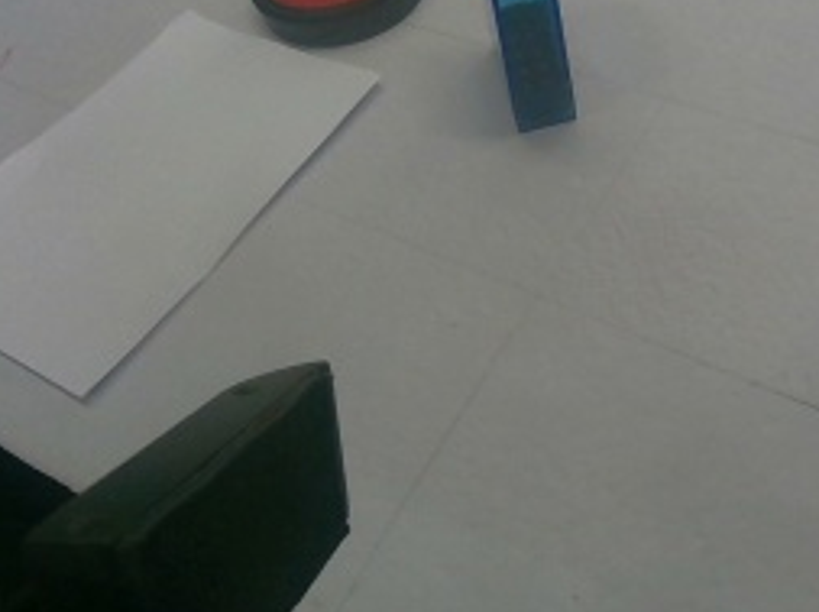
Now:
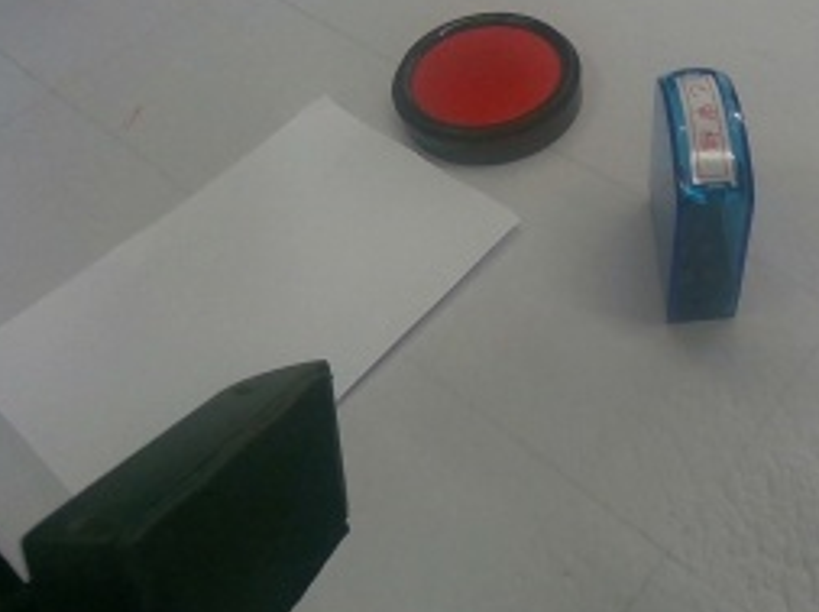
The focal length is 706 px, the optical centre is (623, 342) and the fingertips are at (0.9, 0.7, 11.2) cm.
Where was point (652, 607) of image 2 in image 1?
[528, 336]
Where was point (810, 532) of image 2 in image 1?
[656, 260]
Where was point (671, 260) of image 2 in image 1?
[507, 74]
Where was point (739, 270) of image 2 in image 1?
[565, 65]
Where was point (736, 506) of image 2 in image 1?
[592, 253]
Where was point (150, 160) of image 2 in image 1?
[28, 88]
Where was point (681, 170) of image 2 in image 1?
out of view
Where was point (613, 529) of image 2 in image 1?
[490, 287]
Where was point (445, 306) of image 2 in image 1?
[322, 153]
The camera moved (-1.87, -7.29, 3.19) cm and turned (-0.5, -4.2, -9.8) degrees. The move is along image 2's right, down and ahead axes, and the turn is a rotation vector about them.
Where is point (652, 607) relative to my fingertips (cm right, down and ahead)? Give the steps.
Match in image 1: (528, 336)
Lens distortion: small
With the camera's turn undone = (528, 336) rotated by (0.5, 4.2, 9.8) degrees = (583, 318)
Shift in y = 318 - 607 = -289 px
Pixels from centre = 318 - 342 = -24 px
Depth = (focal length · move down - pixels from centre · move ahead) / shift = (706 · (-7.29) - (-24) · 3.19) / (-289) = (-5146.74 - (-76.56)) / (-289) = -5070.18 / (-289) = 17.5 cm
Right of the camera = (x - centre x) · depth / focal length = (652 - 623) · 17.5 / 706 = 0.7 cm
Down from the camera = (y - centre y) · depth / focal length = (607 - 342) · 17.5 / 706 = 6.6 cm
Offset = (right, down, depth) - fingertips = (0.7, 6.6, 17.5) - (0.9, 0.7, 11.2) = (-0.2, 5.9, 6.3) cm
If I closed now, would that point be between the fingertips? no
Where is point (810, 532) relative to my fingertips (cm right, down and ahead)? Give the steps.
Match in image 1: (656, 260)
Lens distortion: small
With the camera's turn undone = (656, 260) rotated by (0.5, 4.2, 9.8) degrees = (722, 265)
Shift in y = 265 - 532 = -267 px
Pixels from centre = 265 - 342 = -77 px
Depth = (focal length · move down - pixels from centre · move ahead) / shift = (706 · (-7.29) - (-77) · 3.19) / (-267) = (-5146.74 - (-245.63)) / (-267) = -4901.11 / (-267) = 18.4 cm
Right of the camera = (x - centre x) · depth / focal length = (810 - 623) · 18.4 / 706 = 4.9 cm
Down from the camera = (y - centre y) · depth / focal length = (532 - 342) · 18.4 / 706 = 5.0 cm
Offset = (right, down, depth) - fingertips = (4.9, 5.0, 18.4) - (0.9, 0.7, 11.2) = (4.0, 4.3, 7.2) cm
If I closed now, would that point be between the fingertips? no
